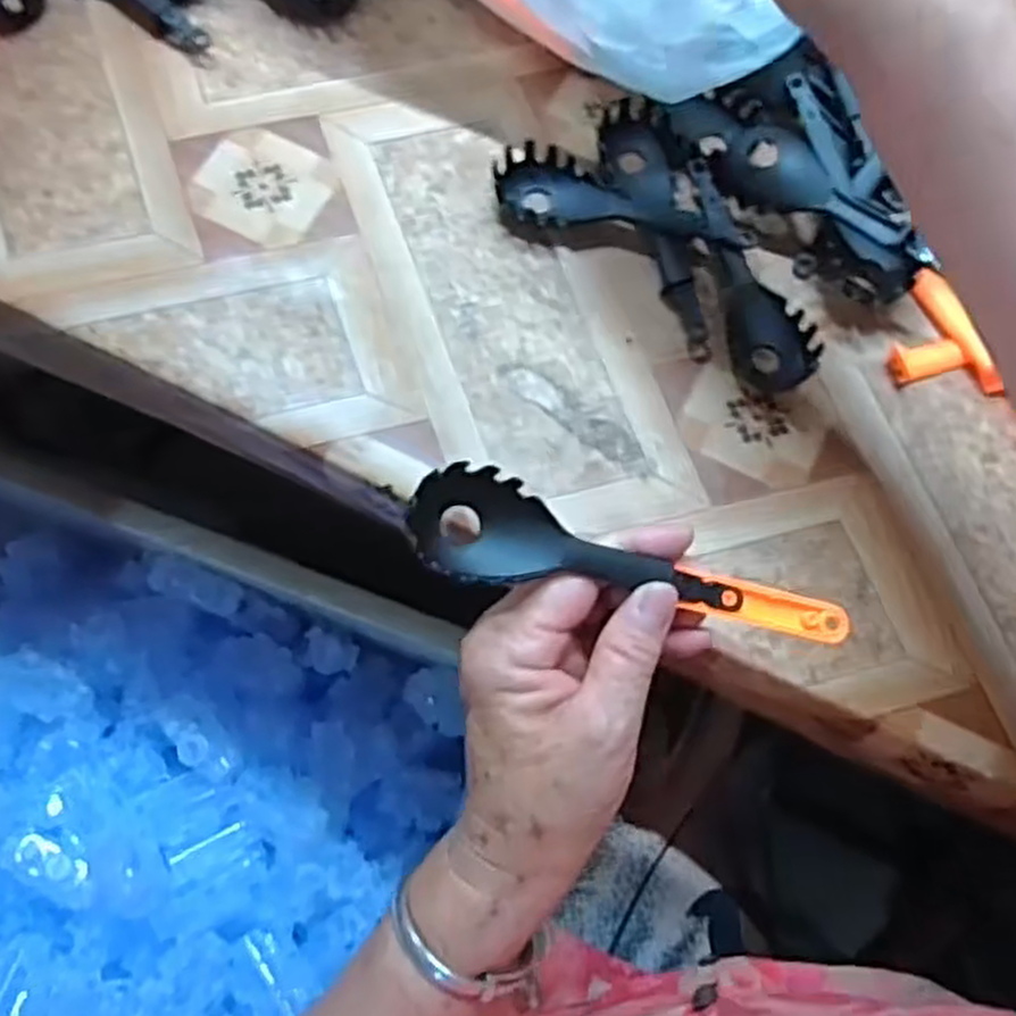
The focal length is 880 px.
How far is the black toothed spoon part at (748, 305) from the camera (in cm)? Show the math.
Edges: (698, 160), (787, 392)
Physical size: about 11.8 cm
Size in the image = sqrt((787 - 698)^2 + (392 - 160)^2) = 248 px
Distance from the camera = focal length * physical size / size in the image = 880 * 11.8 / 248 = 41.9 cm
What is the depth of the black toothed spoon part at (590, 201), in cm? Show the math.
Edges: (495, 192), (746, 242)
Physical size: about 12.3 cm
Size in the image = sqrt((746 - 495)^2 + (242 - 192)^2) = 256 px
Distance from the camera = focal length * physical size / size in the image = 880 * 12.3 / 256 = 42.3 cm
